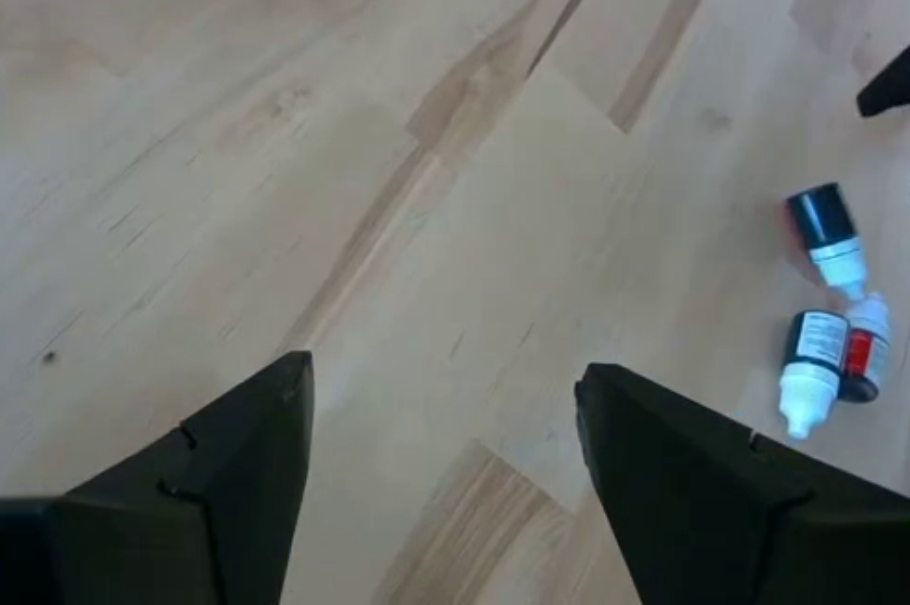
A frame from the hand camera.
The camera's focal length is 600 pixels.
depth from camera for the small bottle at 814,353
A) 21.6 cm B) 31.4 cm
A
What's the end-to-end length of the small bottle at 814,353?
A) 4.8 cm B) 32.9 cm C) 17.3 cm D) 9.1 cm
A
